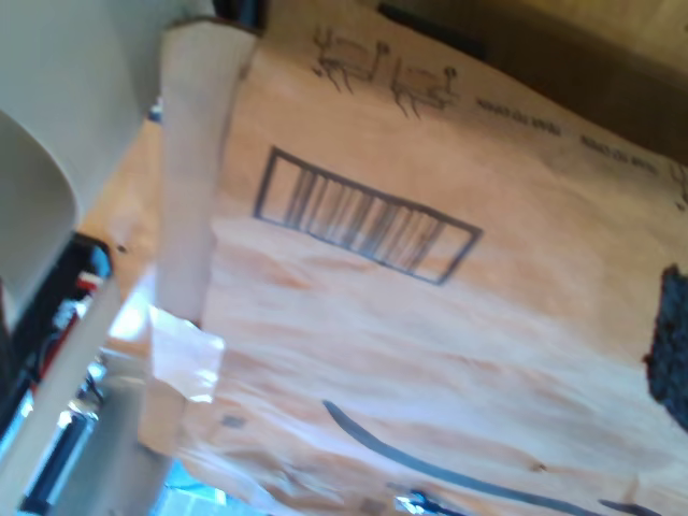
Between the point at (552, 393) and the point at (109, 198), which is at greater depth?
The point at (109, 198), it's more distant.
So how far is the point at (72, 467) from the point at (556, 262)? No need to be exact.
About 0.60 m.
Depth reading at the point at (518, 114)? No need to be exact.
Roughly 0.20 m.
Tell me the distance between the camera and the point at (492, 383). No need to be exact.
Looks like 0.36 m.
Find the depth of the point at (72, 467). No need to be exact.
Looks like 0.67 m.
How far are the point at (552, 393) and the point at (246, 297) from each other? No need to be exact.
roughly 0.17 m
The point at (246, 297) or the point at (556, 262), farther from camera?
The point at (246, 297) is further.
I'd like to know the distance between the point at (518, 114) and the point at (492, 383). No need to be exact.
Roughly 0.19 m in a straight line.
